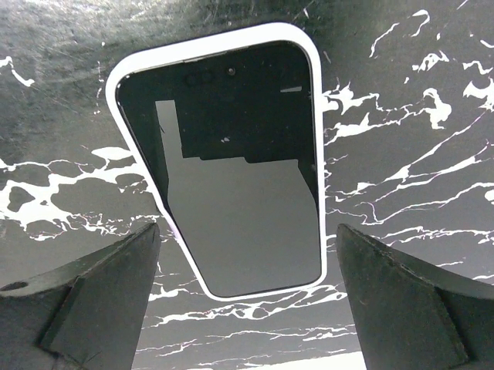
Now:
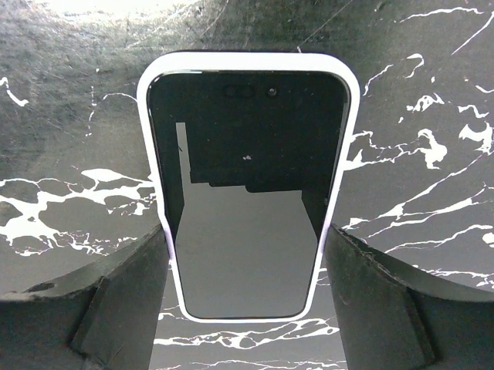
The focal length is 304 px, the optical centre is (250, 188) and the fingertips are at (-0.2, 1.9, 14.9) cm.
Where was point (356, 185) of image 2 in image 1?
[362, 149]
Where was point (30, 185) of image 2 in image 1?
[41, 168]
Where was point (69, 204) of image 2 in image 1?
[81, 185]
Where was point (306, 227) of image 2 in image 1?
[307, 195]
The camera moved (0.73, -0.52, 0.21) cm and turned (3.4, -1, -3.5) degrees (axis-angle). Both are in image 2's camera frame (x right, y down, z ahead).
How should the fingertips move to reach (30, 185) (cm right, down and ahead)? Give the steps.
Same point in image 1: (41, 168)
Lens distortion: small
With the camera's turn undone = (41, 168) rotated by (-3.4, 1, 3.5) degrees = (50, 174)
Disparity in x = 50 - 30 = 20 px
Pixels from centre = 50 - 250 = -200 px
Depth = (focal length × move right - pixels from centre × move ahead) / disparity = (304 × 0.73 - (-200) × 0.21) / 20 = (221.92 - (-42)) / 20 = 263.92 / 20 = 13.2 cm
Right of the camera ≈ -9.7 cm
Down from the camera ≈ -0.1 cm
From the fingertips = (right, down, depth) - fingertips = (-9.7, -0.1, 13.2) - (-0.2, 1.9, 14.9) = (-9.5, -2.0, -1.7) cm
Would closing now pinch that exact spot? no
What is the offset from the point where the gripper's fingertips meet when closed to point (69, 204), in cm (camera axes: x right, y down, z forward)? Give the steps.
Same point in image 1: (81, 185)
Lens distortion: small
With the camera's turn undone = (81, 185) rotated by (-3.4, 1, 3.5) degrees = (88, 193)
Disparity in x = 88 - 69 = 19 px
Pixels from centre = 88 - 250 = -162 px
Depth = (focal length × move right - pixels from centre × move ahead) / disparity = (304 × 0.73 - (-162) × 0.21) / 19 = (221.92 - (-34.02)) / 19 = 255.94 / 19 = 13.5 cm
Right of the camera = (x - centre x) × depth / focal length = (69 - 250) × 13.5 / 304 = -8.0 cm
Down from the camera = (y - centre y) × depth / focal length = (204 - 188) × 13.5 / 304 = 0.7 cm
From the fingertips = (right, down, depth) - fingertips = (-8.0, 0.7, 13.5) - (-0.2, 1.9, 14.9) = (-7.8, -1.2, -1.4) cm
Would closing now pinch that exact spot? no
